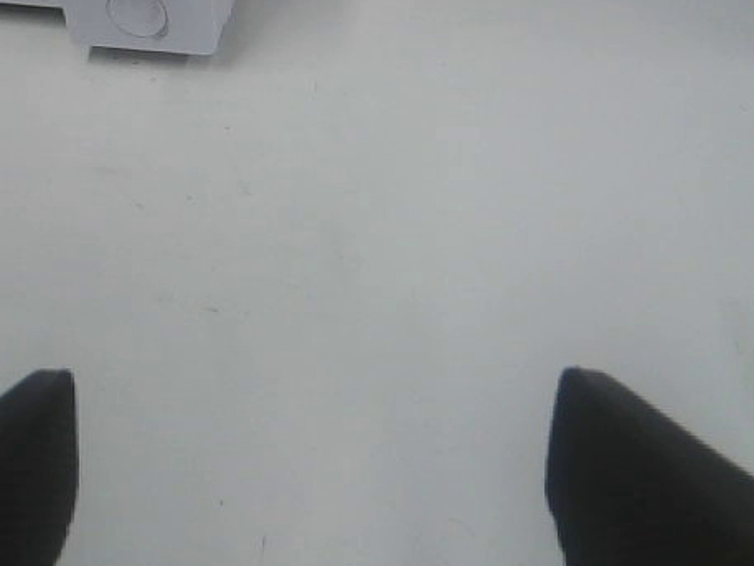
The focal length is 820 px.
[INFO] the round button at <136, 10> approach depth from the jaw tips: 40.9 cm
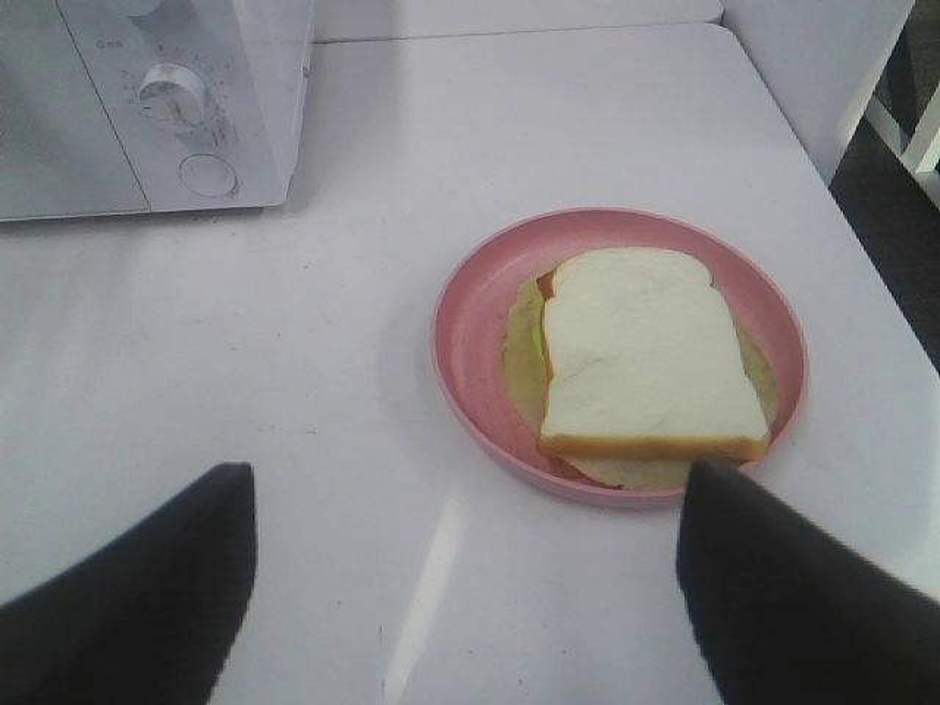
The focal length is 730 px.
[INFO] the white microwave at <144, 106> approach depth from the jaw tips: 34.7 cm
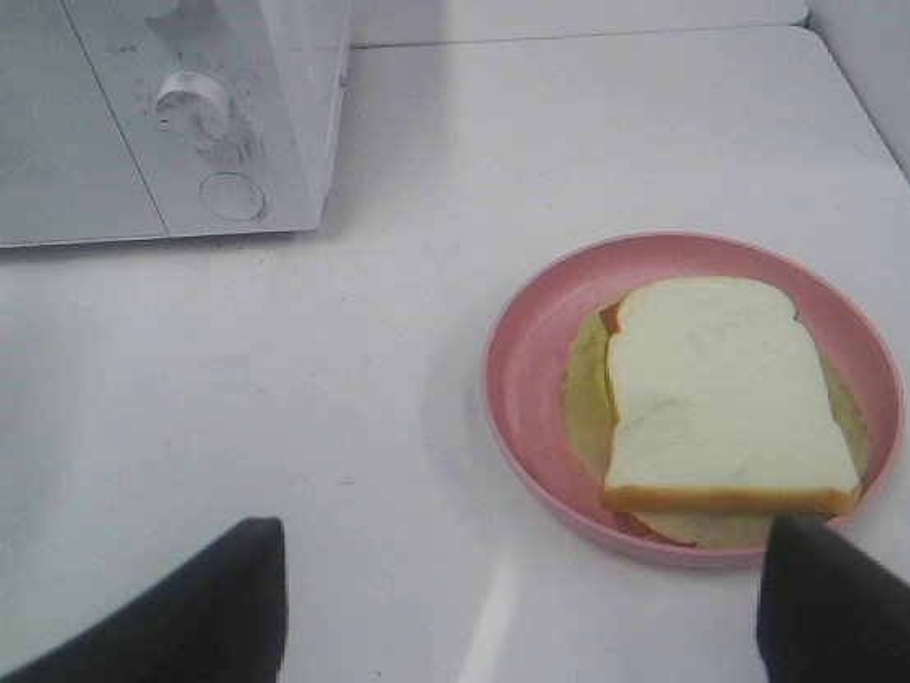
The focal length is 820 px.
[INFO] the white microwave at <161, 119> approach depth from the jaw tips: 34.7 cm
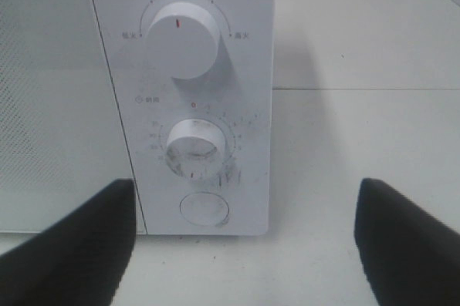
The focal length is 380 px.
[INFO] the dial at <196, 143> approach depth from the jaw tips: 10.4 cm
